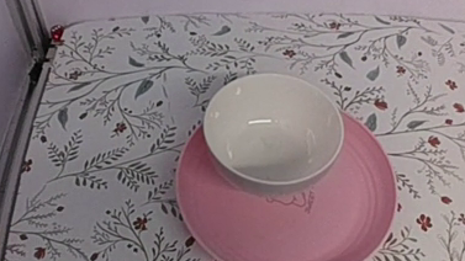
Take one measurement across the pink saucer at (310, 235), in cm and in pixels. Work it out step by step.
Physical size ≈ 19.2 cm
Opposite edges: (182, 211), (396, 191)
Size in pixels = sqrt((396 - 182)^2 + (211 - 191)^2) = 215 px
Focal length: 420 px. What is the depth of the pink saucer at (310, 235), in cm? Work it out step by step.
Depth = focal length * physical size / size in pixels = 420 * 19.2 / 215 = 37.5 cm
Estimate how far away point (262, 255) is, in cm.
34.4
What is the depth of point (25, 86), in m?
0.507
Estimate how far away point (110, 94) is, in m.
0.453
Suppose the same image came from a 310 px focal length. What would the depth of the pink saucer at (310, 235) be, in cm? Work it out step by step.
Depth = focal length * physical size / size in pixels = 310 * 19.2 / 215 = 27.7 cm
